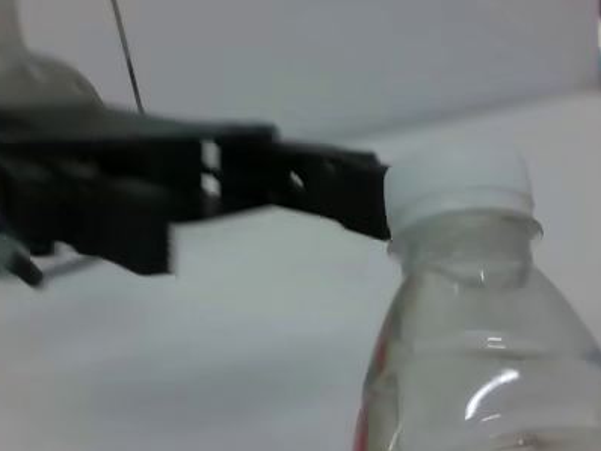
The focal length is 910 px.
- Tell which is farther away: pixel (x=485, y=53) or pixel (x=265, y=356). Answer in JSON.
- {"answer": "pixel (x=485, y=53)"}
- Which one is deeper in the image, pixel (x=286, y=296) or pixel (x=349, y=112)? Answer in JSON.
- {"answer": "pixel (x=349, y=112)"}
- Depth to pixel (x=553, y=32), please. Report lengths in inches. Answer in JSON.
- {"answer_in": 31.4}
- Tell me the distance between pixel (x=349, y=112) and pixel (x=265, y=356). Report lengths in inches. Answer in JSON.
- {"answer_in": 13.0}
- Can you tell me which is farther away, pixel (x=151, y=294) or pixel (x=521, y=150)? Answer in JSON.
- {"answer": "pixel (x=521, y=150)"}
